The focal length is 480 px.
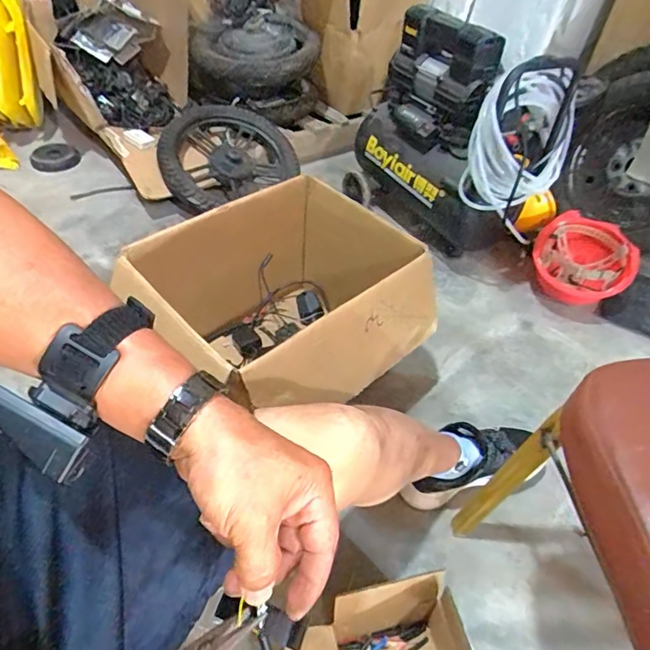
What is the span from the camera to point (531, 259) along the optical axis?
1200 millimetres

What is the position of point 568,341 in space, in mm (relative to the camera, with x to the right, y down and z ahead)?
(548, 37, 1088)

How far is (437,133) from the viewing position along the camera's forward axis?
114.8 cm

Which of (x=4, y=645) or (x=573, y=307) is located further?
(x=573, y=307)

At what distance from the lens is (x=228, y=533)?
26.5 cm

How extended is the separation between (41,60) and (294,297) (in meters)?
1.018

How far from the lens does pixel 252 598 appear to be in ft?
0.931

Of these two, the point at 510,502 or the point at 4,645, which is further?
the point at 510,502

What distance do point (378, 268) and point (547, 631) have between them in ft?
2.032

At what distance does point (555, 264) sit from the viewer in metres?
1.150

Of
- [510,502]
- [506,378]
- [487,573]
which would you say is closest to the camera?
[487,573]

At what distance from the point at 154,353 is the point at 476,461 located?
1.980 feet

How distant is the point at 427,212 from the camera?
122.6 cm

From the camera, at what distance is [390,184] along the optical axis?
1.281 m

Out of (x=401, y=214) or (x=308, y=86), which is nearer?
(x=401, y=214)

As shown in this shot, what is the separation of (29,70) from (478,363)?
4.783 feet

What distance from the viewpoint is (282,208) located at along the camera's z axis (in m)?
1.036

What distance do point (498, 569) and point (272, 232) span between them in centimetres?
78.1

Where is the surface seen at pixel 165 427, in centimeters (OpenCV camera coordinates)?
(-9.2, 5.9, 27.8)

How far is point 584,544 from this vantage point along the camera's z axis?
782 millimetres

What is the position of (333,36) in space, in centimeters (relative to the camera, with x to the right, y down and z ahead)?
(2.7, -88.8, 148.7)

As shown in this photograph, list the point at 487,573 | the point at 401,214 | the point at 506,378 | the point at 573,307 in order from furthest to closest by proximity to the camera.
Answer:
the point at 401,214 > the point at 573,307 > the point at 506,378 > the point at 487,573

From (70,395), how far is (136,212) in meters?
1.150
